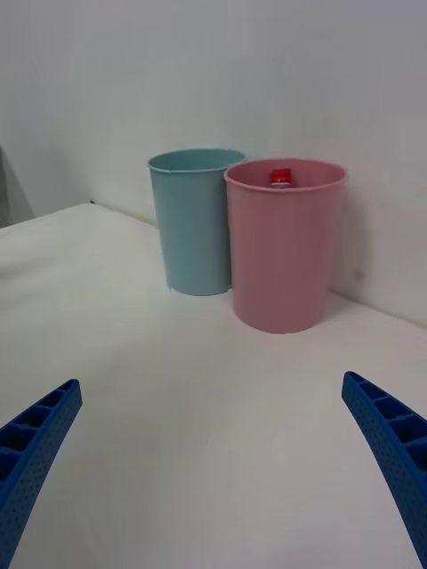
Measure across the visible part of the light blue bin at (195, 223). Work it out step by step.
Real span ≈ 26.5 cm
Edge pixels: (196, 148), (196, 295)
Apparent span = 295 - 148 = 147 px
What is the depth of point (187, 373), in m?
0.471
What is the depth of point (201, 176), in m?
0.509
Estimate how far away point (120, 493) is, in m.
0.338
